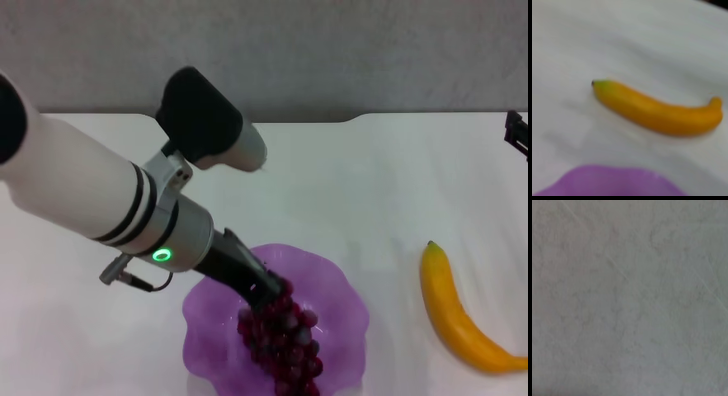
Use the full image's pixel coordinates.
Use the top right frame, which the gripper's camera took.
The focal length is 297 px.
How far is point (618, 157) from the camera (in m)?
0.37
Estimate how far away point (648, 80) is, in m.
0.46
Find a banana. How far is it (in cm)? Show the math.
Position in the image: (659, 110)
Endpoints: (599, 101), (721, 120)
Span in the image = √((721 − 599)² + (120 − 101)²) = 123 px
Physical span ≈ 16.4 cm
Depth = focal length × physical span ÷ span in the image = 297 × 16.4 ÷ 123 = 39.6 cm
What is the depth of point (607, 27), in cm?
53.2
